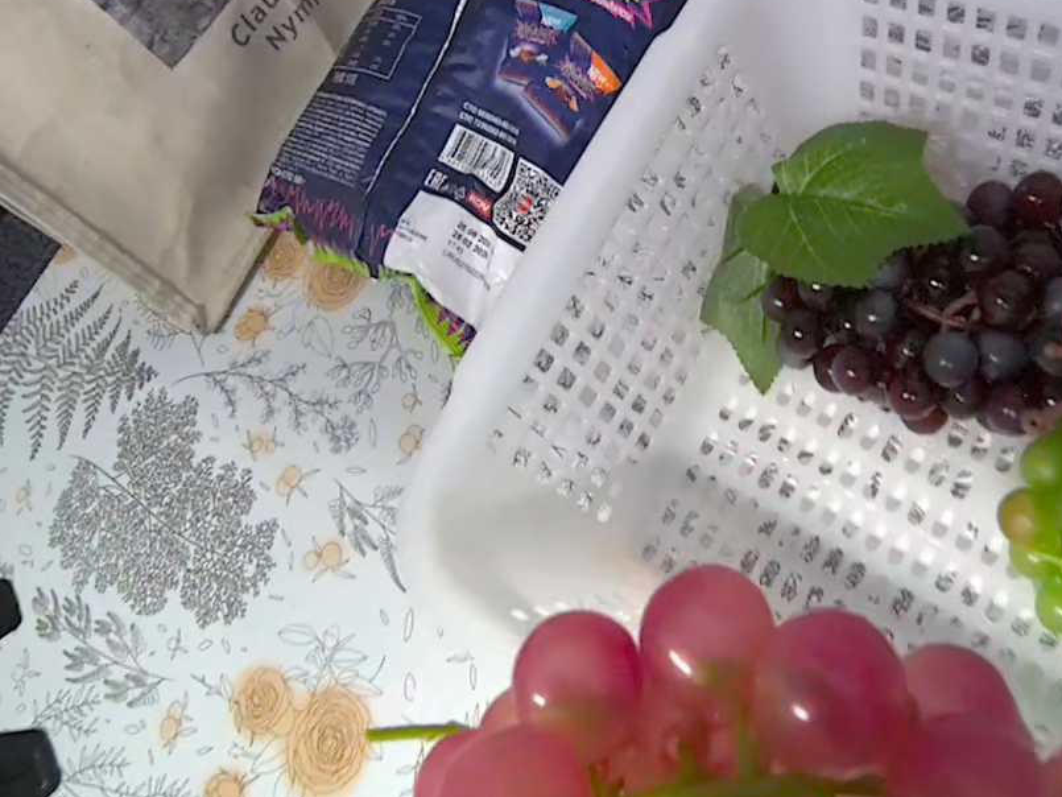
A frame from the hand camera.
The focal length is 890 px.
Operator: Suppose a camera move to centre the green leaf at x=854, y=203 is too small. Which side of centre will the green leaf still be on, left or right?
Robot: right
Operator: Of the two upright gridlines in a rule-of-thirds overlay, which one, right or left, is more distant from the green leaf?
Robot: left
